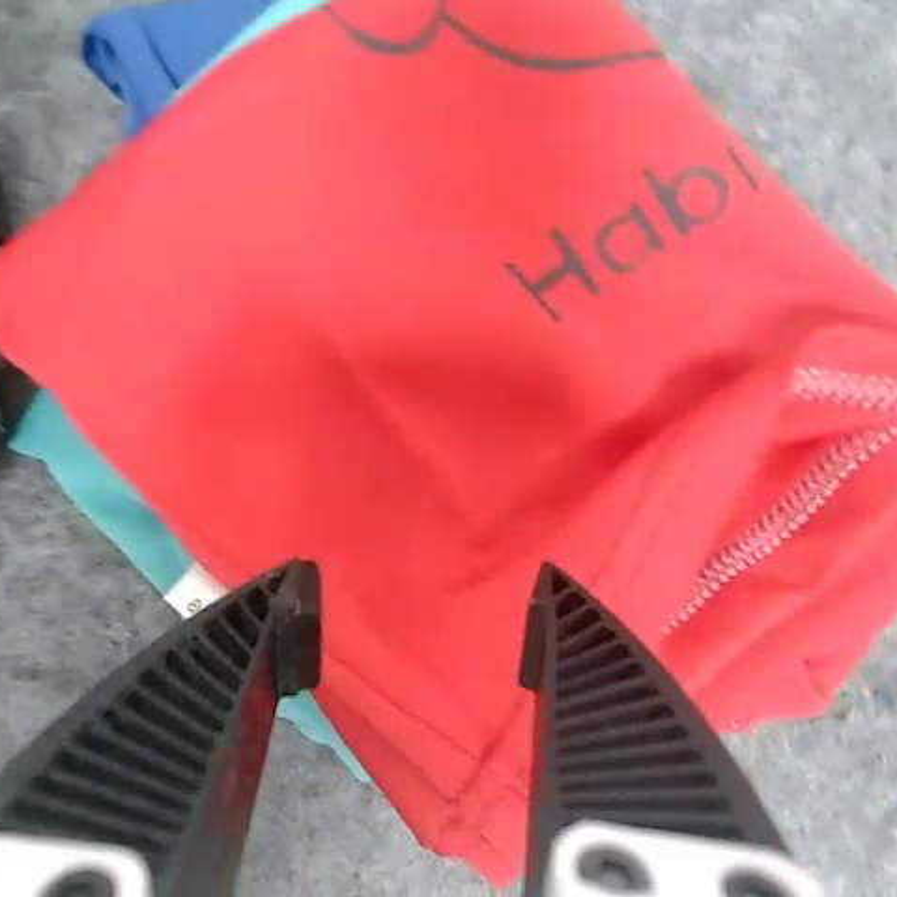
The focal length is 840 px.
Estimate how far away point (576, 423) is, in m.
0.174
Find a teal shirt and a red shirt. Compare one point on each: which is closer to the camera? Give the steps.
Teal shirt: at (81, 469), depth ≈ 19.3 cm
Red shirt: at (415, 337), depth ≈ 16.8 cm
Depths: 16.8 < 19.3
Answer: red shirt
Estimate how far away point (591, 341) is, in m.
0.174
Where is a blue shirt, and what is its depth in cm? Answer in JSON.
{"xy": [154, 49], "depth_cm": 17.9}
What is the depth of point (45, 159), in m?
0.208
